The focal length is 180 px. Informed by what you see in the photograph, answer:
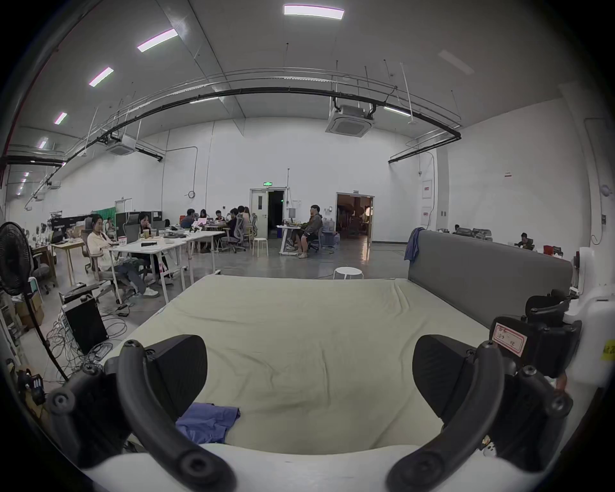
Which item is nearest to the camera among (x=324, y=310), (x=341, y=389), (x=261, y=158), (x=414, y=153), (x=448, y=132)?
(x=341, y=389)

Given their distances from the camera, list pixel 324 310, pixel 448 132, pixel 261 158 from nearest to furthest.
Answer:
pixel 324 310, pixel 448 132, pixel 261 158

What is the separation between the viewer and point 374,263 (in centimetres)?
455.5

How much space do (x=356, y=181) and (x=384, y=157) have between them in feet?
5.999

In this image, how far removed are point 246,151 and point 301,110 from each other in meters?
2.803

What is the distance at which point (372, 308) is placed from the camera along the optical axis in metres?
1.105

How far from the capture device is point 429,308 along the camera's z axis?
1.054 meters

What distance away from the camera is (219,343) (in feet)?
2.290

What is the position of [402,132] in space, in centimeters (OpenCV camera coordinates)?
(428.9, -518.4, 654.6)

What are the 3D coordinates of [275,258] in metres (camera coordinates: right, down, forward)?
(-0.821, 0.292, 4.588)

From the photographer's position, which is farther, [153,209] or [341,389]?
[153,209]

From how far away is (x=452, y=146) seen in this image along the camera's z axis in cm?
534.5

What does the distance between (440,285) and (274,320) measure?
126.7 cm

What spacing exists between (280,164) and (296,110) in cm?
237.7

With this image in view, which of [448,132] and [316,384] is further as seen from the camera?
[448,132]

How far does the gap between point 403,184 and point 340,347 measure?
28.107ft

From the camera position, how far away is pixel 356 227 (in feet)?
26.140

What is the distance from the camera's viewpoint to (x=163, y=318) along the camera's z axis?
2.546 feet

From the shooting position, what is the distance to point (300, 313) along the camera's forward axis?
1.046m

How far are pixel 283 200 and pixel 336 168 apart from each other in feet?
8.304

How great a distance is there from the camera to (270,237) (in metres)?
7.584

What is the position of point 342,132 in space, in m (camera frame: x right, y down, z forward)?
(0.881, -2.931, 4.050)

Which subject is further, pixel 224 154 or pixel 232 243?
pixel 224 154
